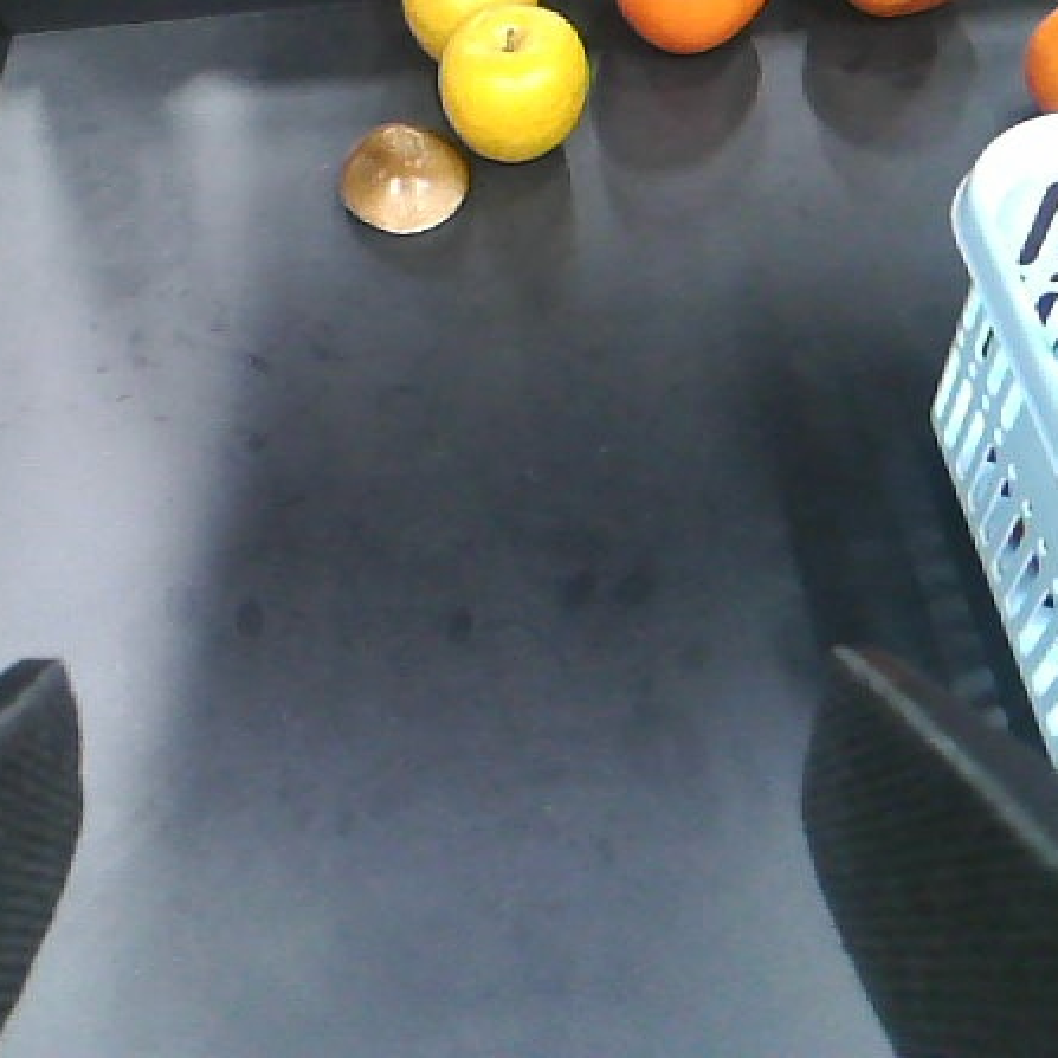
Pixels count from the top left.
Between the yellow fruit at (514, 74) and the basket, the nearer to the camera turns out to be the basket.
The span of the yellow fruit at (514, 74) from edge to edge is 0.08 m.
